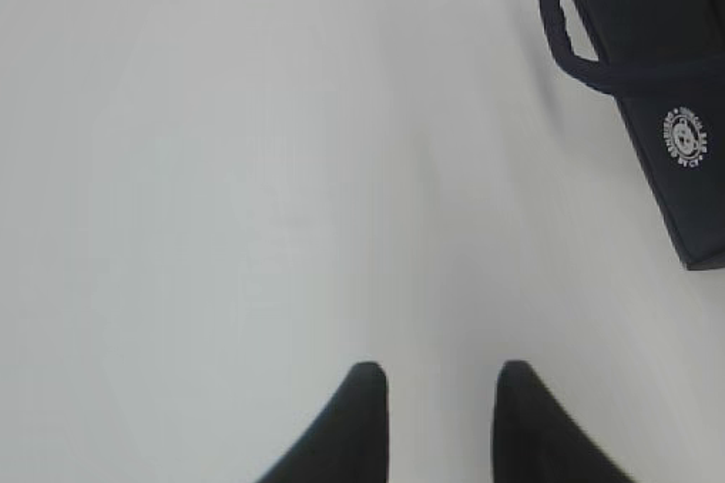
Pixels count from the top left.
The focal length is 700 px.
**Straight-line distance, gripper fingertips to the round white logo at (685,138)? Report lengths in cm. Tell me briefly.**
The separation between the fingertips and the round white logo at (685,138) measures 31.4cm.

